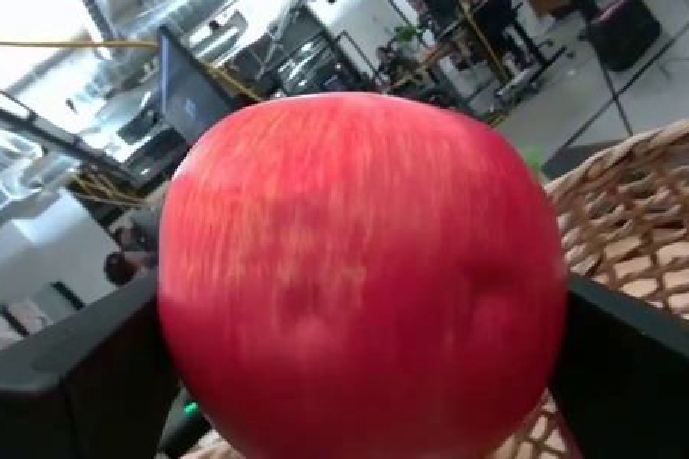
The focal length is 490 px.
Prompt: To end up at the red apple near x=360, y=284, should the basket near x=679, y=204 be nudged left or right?
Response: Left.

Prompt: Against the red apple, is the basket near x=679, y=204 farther from or nearer to the camera? Reply farther or closer.
Response: Farther.

